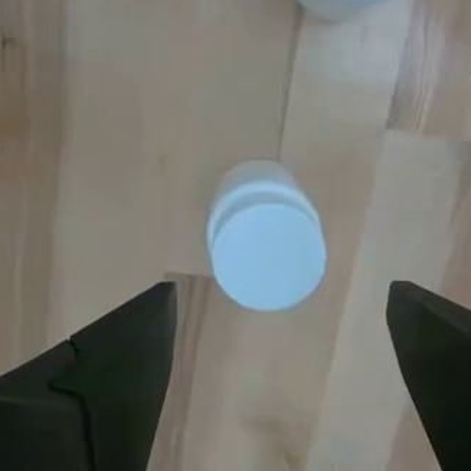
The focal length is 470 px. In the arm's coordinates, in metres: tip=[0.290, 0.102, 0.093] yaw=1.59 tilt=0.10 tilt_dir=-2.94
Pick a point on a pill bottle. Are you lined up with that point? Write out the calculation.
Pill bottle: pixel (267, 238)
Going straight down, the gripper lands at: (277, 250)
Gap right in the picture ≈ -0.003 m
Gap up in the picture ≈ 0.004 m
Picture right, in the arm's axes = (cos(yaw), sin(yaw)) = (cos(1.59), sin(1.59)) = (-0.019, 1.000)
Picture up, in the arm's axes = (-sin(yaw), cos(yaw)) = (-1.000, -0.019)
Move = gap right × picture right + gap up × picture up = -0.003 × (-0.019, 1.000) + 0.004 × (-1.000, -0.019) = (-0.004, -0.003) m
New position = tip + move = (0.290, 0.102) + (-0.004, -0.003) = (0.286, 0.099) m
Length of the move = √((-0.004)² + (-0.003)²) = 0.005 m
Lined up (within 0.02 m)? 0.005 < 0.02, so yes
